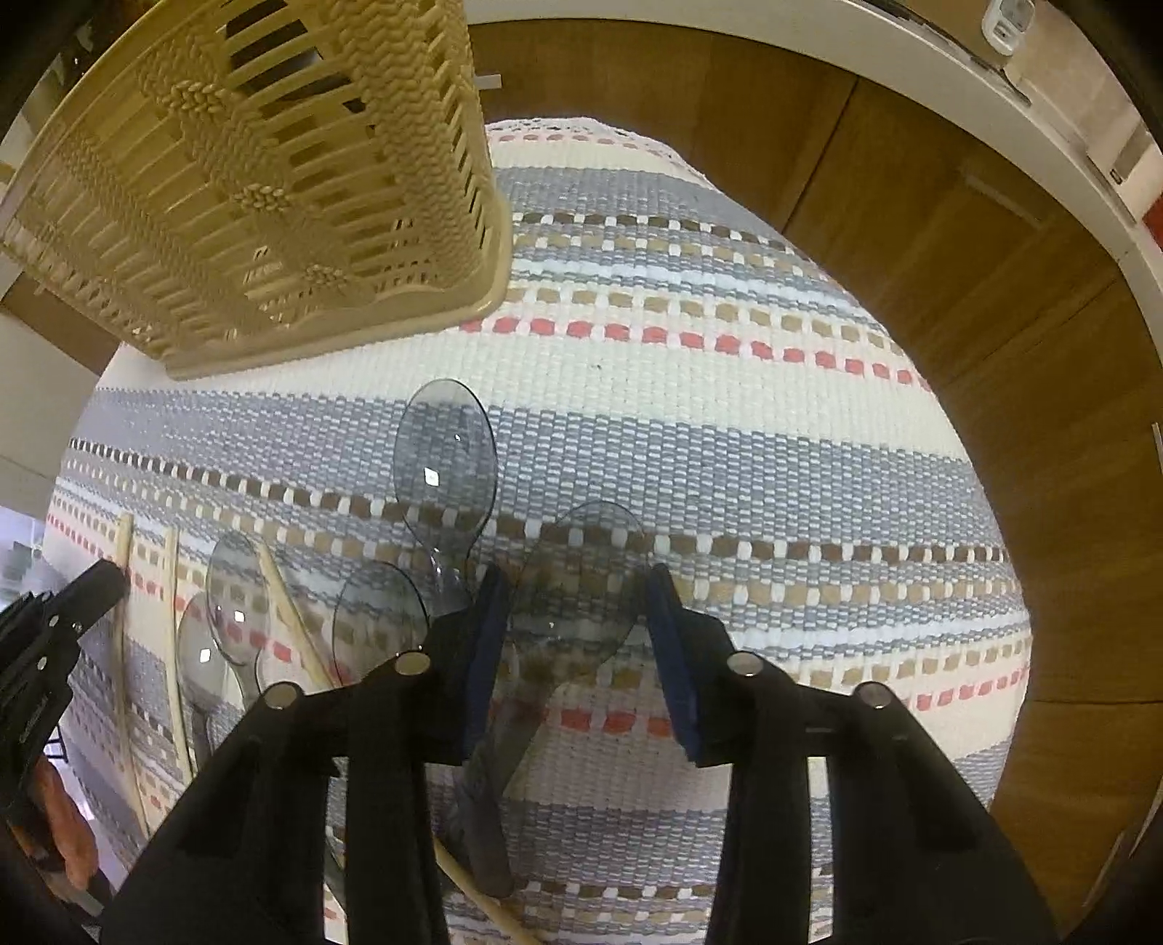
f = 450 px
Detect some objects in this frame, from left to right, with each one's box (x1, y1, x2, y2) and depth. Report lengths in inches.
striped woven tablecloth: [46, 119, 1029, 943]; 5.8 in
clear plastic spoon: [206, 531, 270, 709]; 5.1 in
clear plastic spoon: [332, 561, 428, 685]; 5.0 in
clear plastic spoon: [393, 379, 497, 617]; 5.5 in
clear plastic spoon: [450, 501, 647, 897]; 5.1 in

